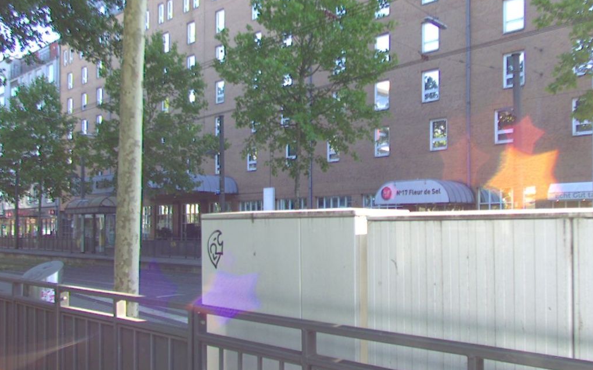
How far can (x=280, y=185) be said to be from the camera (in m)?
40.9

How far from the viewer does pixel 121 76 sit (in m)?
4.26

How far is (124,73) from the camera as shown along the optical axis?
14.0ft

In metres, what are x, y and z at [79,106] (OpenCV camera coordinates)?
(-23.33, -8.17, 63.23)

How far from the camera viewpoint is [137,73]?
4.28 meters

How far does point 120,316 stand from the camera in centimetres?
954

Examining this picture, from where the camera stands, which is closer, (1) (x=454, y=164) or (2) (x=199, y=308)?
(2) (x=199, y=308)

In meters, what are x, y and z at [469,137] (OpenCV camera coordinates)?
(9.26, -2.45, 31.03)

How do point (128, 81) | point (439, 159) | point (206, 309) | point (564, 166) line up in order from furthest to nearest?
point (439, 159) → point (564, 166) → point (206, 309) → point (128, 81)

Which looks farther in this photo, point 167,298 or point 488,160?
point 488,160

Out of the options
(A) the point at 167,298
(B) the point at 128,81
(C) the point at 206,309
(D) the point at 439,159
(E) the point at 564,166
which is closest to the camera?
(B) the point at 128,81

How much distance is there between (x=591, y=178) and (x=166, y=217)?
35073 millimetres

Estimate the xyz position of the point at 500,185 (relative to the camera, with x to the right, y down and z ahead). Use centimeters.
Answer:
(1045, 4, 2963)

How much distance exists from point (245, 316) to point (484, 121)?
22942 millimetres

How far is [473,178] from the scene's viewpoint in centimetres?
3070

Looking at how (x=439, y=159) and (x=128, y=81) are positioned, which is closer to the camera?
(x=128, y=81)

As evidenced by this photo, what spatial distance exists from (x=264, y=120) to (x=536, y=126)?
14914 millimetres

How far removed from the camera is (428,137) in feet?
108

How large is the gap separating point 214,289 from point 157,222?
3752 cm

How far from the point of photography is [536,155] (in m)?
28.4

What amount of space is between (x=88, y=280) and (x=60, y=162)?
72.5 feet

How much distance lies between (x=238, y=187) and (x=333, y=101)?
2505cm

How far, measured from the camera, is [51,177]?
36.6 metres
